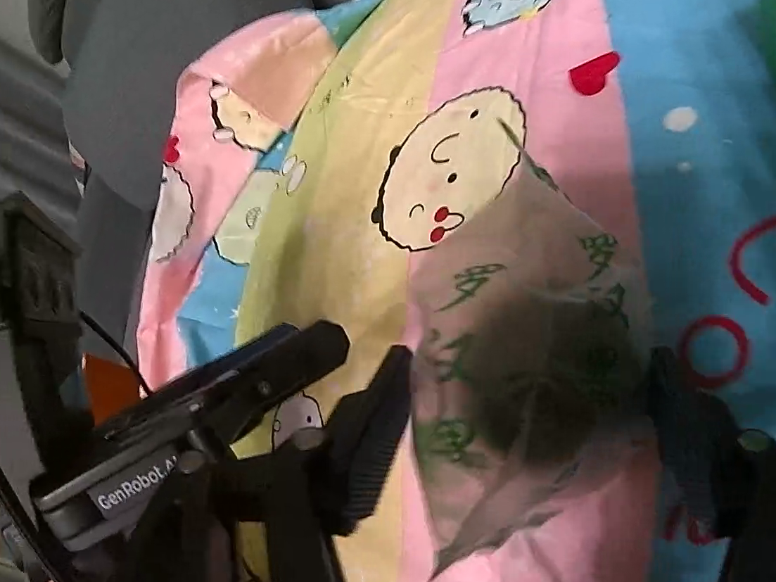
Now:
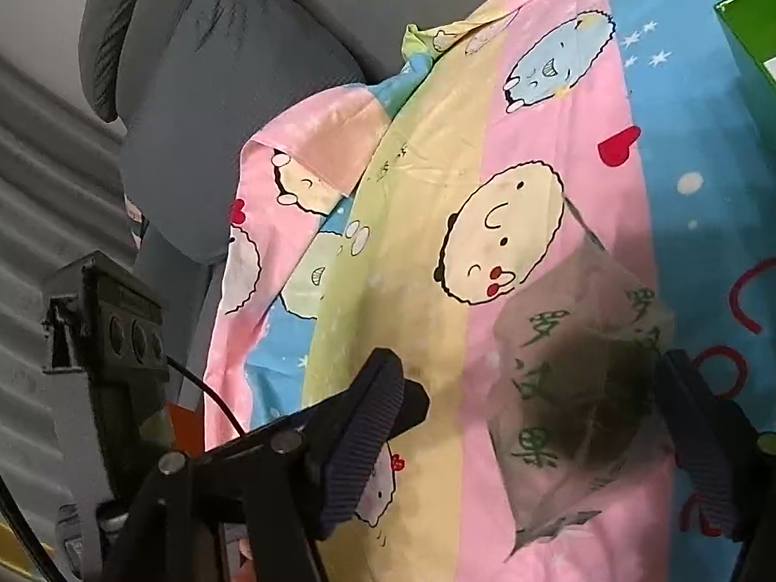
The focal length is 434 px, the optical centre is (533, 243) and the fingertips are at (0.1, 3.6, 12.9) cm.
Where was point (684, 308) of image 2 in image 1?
[671, 267]
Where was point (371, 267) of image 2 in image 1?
[303, 207]
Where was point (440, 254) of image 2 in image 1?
[380, 192]
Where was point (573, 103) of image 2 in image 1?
[541, 26]
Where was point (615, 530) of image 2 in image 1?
[582, 532]
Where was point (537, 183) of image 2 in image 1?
[494, 112]
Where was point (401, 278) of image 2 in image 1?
[335, 219]
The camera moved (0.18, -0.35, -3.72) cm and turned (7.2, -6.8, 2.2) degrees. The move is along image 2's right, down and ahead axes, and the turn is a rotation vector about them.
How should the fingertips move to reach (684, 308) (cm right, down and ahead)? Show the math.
Match in image 1: (671, 267)
Lens distortion: small
With the camera's turn undone = (671, 267) rotated by (-7.2, 6.8, -2.2) degrees = (735, 318)
Shift in x = 735 - 684 = 51 px
Pixels from centre = 735 - 533 = 202 px
Depth = (focal length * move right - pixels from centre * move ahead) / shift = (434 * 0.18 - 202 * (-3.72)) / 51 = (78.12 - (-751.44)) / 51 = 829.56 / 51 = 16.3 cm
Right of the camera ~ 6.0 cm
Down from the camera ~ 2.6 cm
From the fingertips = (right, down, depth) - fingertips = (6.0, 2.6, 16.3) - (0.1, 3.6, 12.9) = (5.9, -1.0, 3.4) cm
Between the fingers? no
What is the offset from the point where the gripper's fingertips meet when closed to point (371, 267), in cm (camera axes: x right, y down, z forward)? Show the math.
Match in image 1: (303, 207)
Lens distortion: too large to triangulate
Estimated depth ~ 35.7 cm
Right of the camera ~ -14.0 cm
Down from the camera ~ 2.1 cm
From the fingertips = (right, down, depth) - fingertips = (-14.0, 2.1, 35.7) - (0.1, 3.6, 12.9) = (-14.1, -1.5, 22.8) cm
Between the fingers? no
